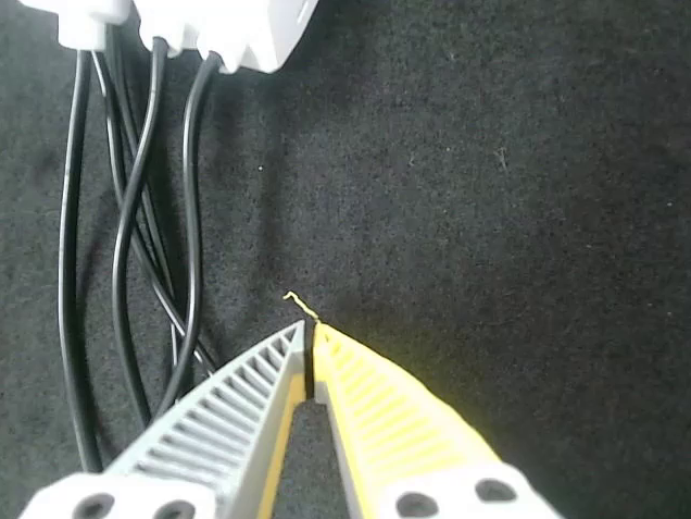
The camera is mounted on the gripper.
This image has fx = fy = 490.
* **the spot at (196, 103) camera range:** 130 millimetres
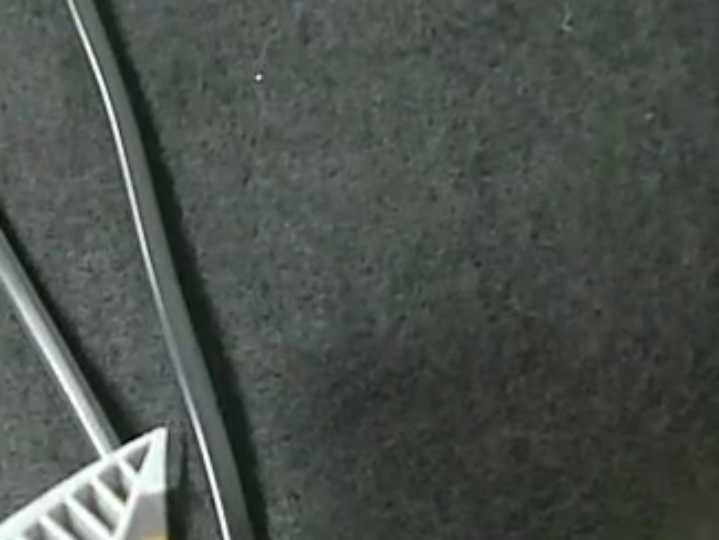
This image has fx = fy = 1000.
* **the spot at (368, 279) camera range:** 143 millimetres
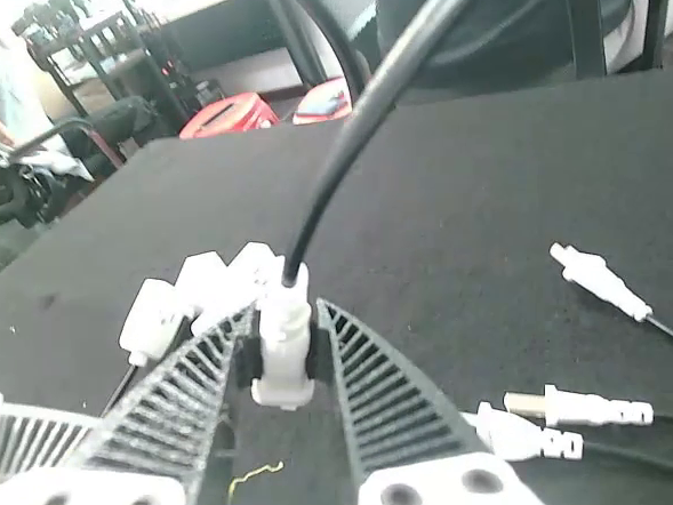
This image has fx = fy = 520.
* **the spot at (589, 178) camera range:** 325 millimetres
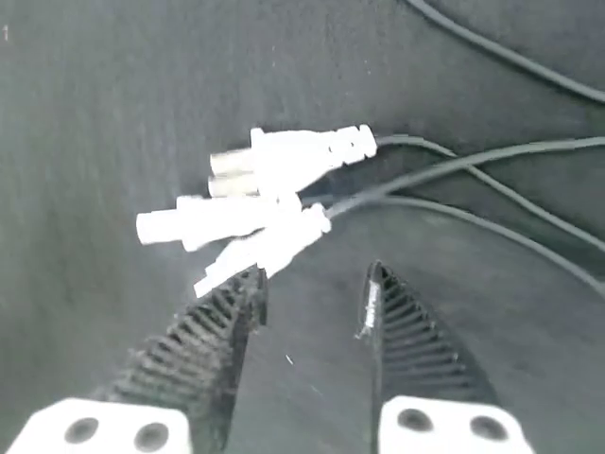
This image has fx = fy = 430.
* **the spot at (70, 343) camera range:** 186 millimetres
